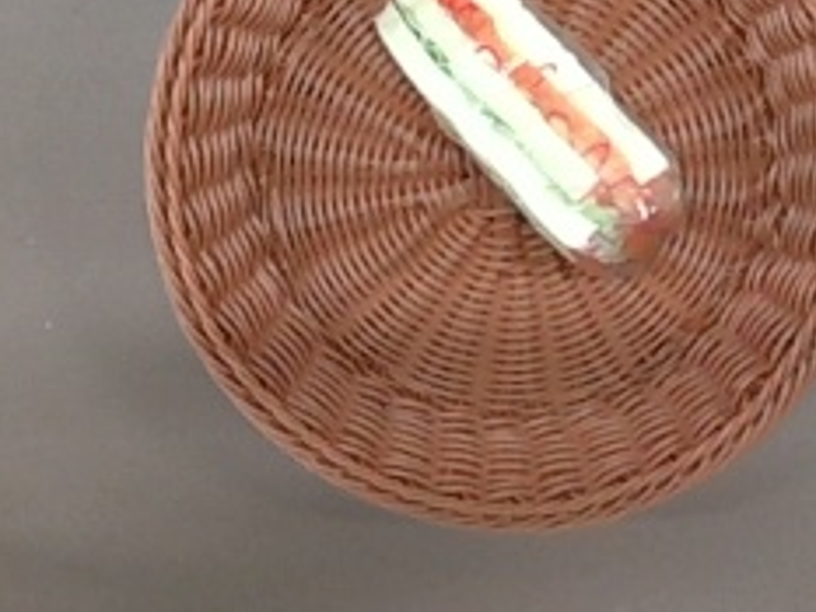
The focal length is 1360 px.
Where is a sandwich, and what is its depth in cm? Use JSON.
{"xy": [523, 103], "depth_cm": 49.2}
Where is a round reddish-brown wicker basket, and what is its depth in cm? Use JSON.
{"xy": [285, 309], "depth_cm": 59.4}
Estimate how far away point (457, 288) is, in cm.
59.7
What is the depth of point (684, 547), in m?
0.64
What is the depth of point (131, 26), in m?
0.58
